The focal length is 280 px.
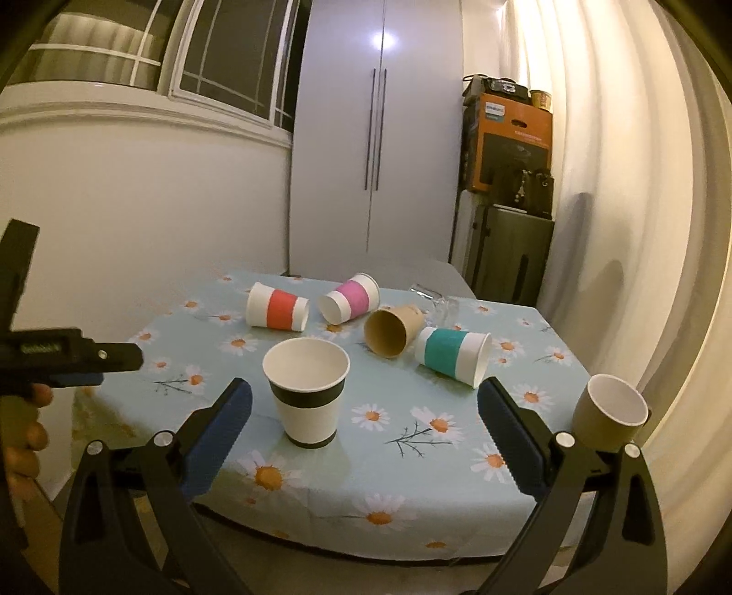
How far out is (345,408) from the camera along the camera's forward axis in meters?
0.298

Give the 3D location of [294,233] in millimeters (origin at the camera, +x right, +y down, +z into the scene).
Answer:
(-427, -446, 1705)

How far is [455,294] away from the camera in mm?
775

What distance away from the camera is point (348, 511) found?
0.645 ft

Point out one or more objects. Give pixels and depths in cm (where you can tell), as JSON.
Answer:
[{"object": "clear glass", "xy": [435, 300]}, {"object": "black-banded white paper cup", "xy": [307, 391], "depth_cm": 19.9}, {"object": "brown cup", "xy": [393, 330], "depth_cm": 39.4}]

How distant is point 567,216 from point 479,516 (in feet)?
3.777

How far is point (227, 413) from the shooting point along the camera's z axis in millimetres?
87

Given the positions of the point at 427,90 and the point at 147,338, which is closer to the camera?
the point at 147,338

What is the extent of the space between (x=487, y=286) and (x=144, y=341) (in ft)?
4.045

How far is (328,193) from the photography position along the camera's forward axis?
1.584 m

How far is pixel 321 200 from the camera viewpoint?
5.263ft

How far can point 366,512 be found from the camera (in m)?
0.194

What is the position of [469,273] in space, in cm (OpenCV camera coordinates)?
(53.0, -15.5, 132.2)

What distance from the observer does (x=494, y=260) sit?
3.659 feet

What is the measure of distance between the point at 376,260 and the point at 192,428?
96.1 centimetres

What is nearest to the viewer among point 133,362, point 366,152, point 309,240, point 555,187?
point 133,362

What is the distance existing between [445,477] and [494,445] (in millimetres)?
72

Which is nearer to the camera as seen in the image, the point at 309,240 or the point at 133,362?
the point at 133,362
